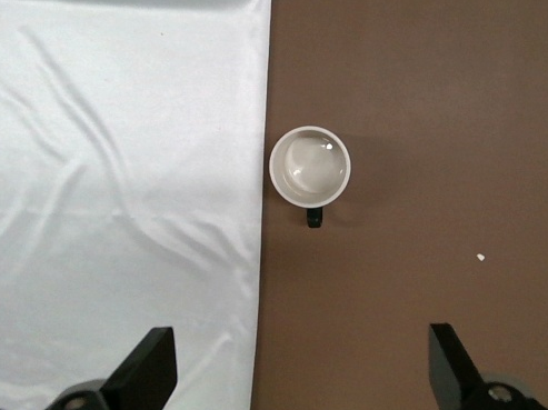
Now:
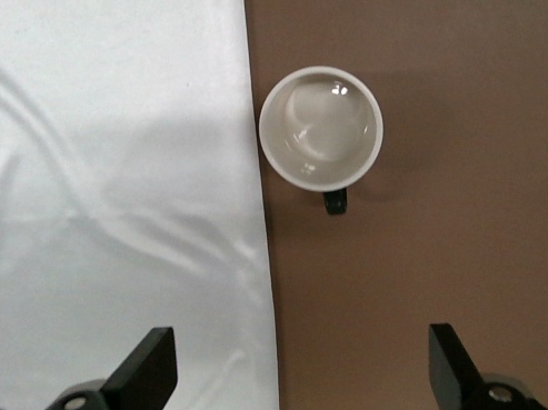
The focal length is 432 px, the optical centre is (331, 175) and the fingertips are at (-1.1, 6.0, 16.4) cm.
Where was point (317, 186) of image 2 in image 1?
[303, 204]
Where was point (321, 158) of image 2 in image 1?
[307, 189]
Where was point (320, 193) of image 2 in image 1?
[304, 210]
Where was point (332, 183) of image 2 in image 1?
[313, 203]
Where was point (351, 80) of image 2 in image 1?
[334, 138]
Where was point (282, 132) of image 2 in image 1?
[282, 169]
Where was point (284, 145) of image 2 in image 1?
[282, 178]
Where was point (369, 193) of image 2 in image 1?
[339, 220]
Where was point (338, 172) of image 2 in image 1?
[318, 198]
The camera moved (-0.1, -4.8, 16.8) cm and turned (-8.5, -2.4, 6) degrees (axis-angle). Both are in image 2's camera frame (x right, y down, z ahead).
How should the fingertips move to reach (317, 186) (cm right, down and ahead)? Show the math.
Match in image 1: (303, 204)
Lens distortion: small
Corrected for the turn = (303, 204) rotated by (8.5, 2.4, -6) degrees = (321, 142)
Shift in y = 142 - 186 = -44 px
Pixels from centre = 142 - 175 = -33 px
Depth = (focal length * move down - pixels from centre * move ahead) / shift = (432 * (-4.8) - (-33) * 16.8) / (-44) = (-2073.6 - (-554.4)) / (-44) = -1519.2 / (-44) = 34.5 cm
Right of the camera = (x - centre x) * depth / focal length = (317 - 331) * 34.5 / 432 = -1.1 cm
Down from the camera = (y - centre y) * depth / focal length = (186 - 175) * 34.5 / 432 = 0.9 cm
From the fingertips = (right, down, depth) - fingertips = (-1.1, 0.9, 34.5) - (-1.1, 6.0, 16.4) = (0.0, -5.1, 18.1) cm
Is that point where the fingertips would close? no
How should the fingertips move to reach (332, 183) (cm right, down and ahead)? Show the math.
Match in image 1: (313, 203)
Lens distortion: small
Corrected for the turn = (313, 203) rotated by (8.5, 2.4, -6) degrees = (331, 140)
Shift in y = 140 - 183 = -43 px
Pixels from centre = 140 - 175 = -35 px
Depth = (focal length * move down - pixels from centre * move ahead) / shift = (432 * (-4.8) - (-35) * 16.8) / (-43) = (-2073.6 - (-588)) / (-43) = -1485.6 / (-43) = 34.5 cm
Right of the camera = (x - centre x) * depth / focal length = (332 - 331) * 34.5 / 432 = 0.1 cm
Down from the camera = (y - centre y) * depth / focal length = (183 - 175) * 34.5 / 432 = 0.6 cm
From the fingertips = (right, down, depth) - fingertips = (0.1, 0.6, 34.5) - (-1.1, 6.0, 16.4) = (1.2, -5.4, 18.1) cm
Is that point where the fingertips would close? no
